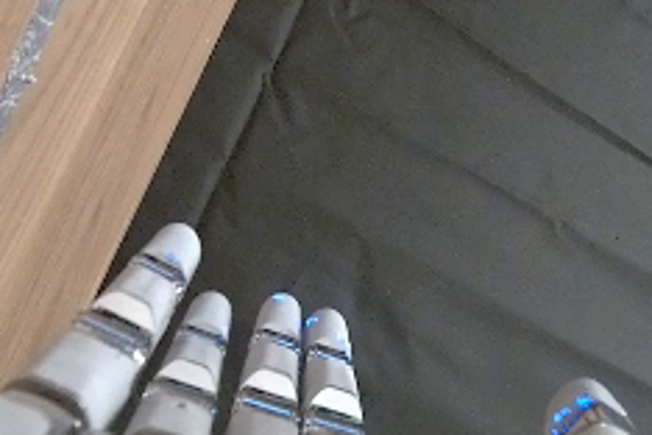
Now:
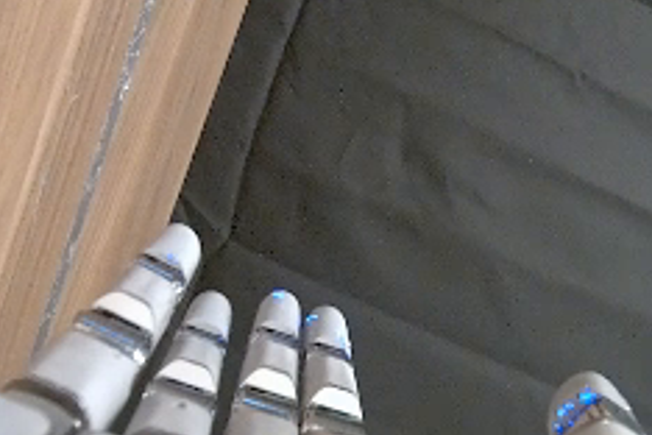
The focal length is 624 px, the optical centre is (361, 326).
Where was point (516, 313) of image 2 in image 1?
out of view
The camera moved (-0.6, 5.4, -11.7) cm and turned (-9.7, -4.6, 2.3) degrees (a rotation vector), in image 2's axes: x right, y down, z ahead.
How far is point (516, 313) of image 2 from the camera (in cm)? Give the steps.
Same point in image 1: out of view, so can't triangulate
Estimated depth ≈ 68.5 cm
